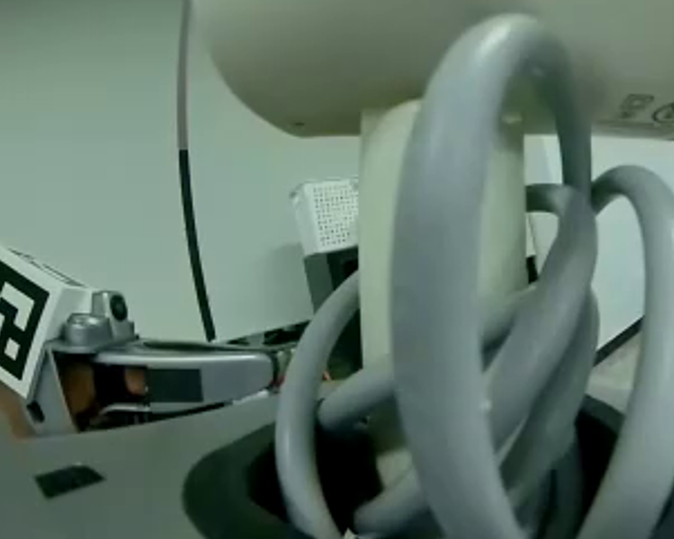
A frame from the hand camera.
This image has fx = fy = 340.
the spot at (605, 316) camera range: 171 cm
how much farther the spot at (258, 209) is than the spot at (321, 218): 41 cm
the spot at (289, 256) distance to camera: 145 cm
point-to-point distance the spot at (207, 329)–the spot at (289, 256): 43 cm
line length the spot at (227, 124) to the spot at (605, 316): 236 cm
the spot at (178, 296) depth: 137 cm
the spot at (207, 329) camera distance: 140 cm
